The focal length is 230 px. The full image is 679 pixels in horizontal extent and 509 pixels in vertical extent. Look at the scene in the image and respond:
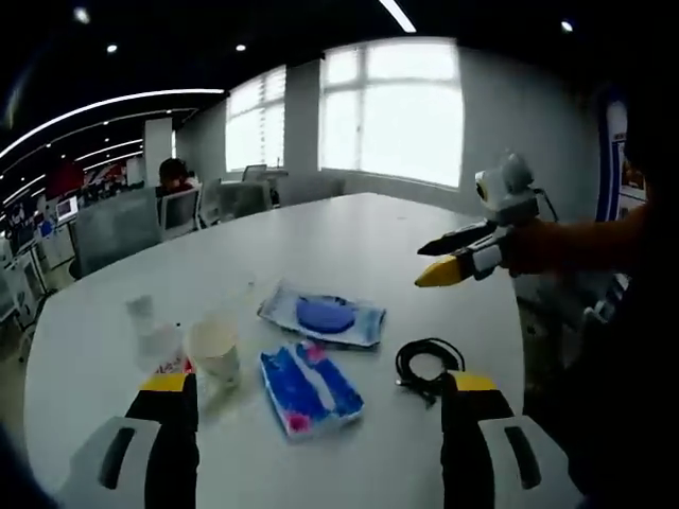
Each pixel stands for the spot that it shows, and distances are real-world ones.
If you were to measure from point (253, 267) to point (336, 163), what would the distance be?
248.2 cm

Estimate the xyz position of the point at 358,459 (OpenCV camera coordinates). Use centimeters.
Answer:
(3.2, 21.6, 18.6)

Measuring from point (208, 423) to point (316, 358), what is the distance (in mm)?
185

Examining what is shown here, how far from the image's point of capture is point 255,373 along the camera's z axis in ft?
0.969

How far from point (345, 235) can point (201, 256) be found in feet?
1.635

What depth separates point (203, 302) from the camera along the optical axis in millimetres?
438

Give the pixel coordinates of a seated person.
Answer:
[175,180]

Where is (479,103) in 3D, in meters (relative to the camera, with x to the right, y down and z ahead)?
(1.327, -1.479, 1.246)

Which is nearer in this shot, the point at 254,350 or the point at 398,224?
the point at 254,350

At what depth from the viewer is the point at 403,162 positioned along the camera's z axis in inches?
82.43

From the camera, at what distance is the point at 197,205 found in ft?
5.475

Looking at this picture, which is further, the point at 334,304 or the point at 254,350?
the point at 334,304

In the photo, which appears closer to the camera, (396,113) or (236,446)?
(236,446)

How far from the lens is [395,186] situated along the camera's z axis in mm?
2247

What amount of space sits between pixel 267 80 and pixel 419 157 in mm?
2955

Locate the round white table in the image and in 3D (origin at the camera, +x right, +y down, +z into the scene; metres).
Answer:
(361,228), at (0.121, -0.159, 0.860)

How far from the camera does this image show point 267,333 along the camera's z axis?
37.1 centimetres

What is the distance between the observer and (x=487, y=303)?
434 mm

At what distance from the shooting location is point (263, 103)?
2972 mm
